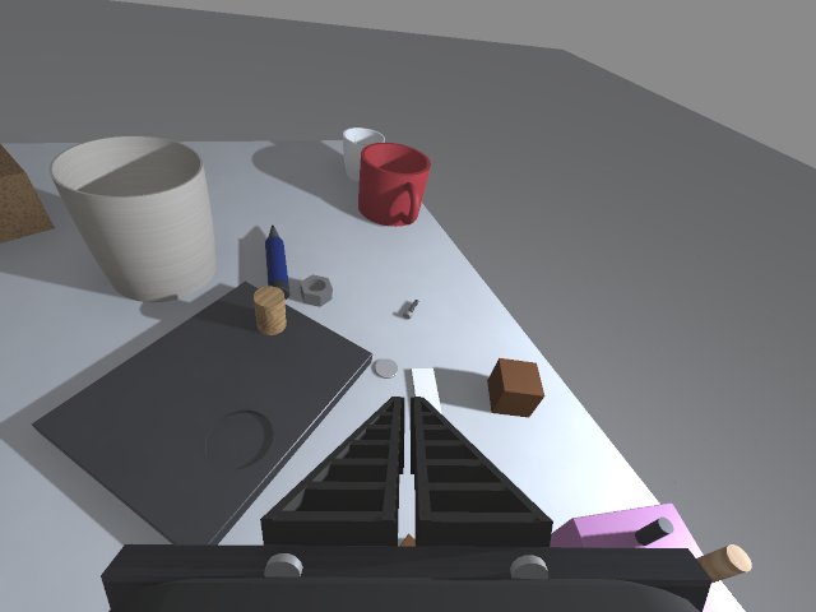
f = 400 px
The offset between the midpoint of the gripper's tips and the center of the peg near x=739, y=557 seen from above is 14.1 cm.
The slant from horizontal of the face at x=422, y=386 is 0 deg.
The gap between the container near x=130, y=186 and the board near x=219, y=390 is 2.9 cm.
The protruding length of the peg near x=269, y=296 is 3.2 cm.
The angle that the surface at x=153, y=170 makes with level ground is 89 deg.
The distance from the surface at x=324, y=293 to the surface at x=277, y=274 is 4.5 cm.
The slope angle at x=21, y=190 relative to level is 90 deg.
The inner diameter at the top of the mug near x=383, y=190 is 7.2 cm.
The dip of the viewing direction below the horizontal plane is 44 deg.
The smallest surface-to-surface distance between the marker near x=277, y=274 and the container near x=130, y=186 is 4.3 cm.
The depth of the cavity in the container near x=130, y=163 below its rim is 9.8 cm.
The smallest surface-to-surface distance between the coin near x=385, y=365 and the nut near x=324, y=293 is 7.8 cm.
